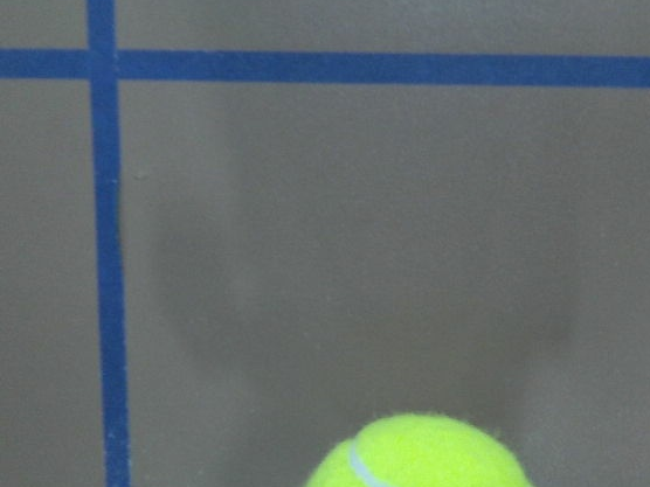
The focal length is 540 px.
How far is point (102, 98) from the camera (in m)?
0.19
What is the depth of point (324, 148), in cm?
18.9
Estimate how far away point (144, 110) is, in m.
0.19
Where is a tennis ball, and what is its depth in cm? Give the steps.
Pixel: (416, 474)
Edge pixels: (311, 475), (524, 475)
Apparent size = 524 - 311 = 213 px
Physical size: about 5.9 cm
Distance from the camera = focal length * physical size / apparent size = 540 * 5.9 / 213 = 15.0 cm
